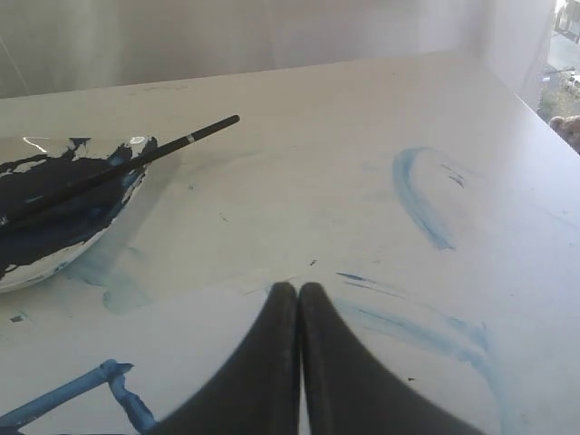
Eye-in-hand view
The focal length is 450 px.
Query: Is the brush @ (137, 159) in excess of 200 millimetres from the lens?
Result: Yes
Query: For this image, determine the depth of point (312, 155).
Result: 488 millimetres
Query: Camera-to-point (140, 194) range?
Result: 461 millimetres
Query: what is distance of point (198, 106) to the camera
Result: 630 millimetres
Query: Compute the depth of point (577, 278) in camera coordinates.
Result: 317 millimetres
